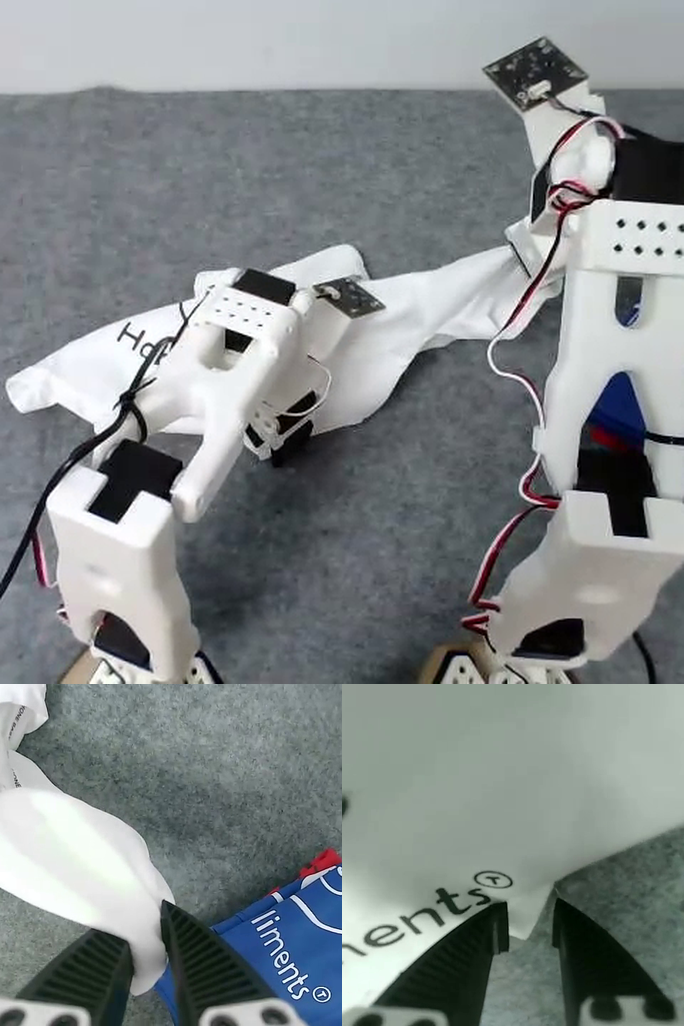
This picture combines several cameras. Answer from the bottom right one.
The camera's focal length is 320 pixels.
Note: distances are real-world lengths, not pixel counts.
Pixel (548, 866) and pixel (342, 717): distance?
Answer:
0.080 m
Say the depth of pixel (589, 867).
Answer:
0.125 m
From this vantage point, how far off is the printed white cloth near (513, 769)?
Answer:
0.101 m
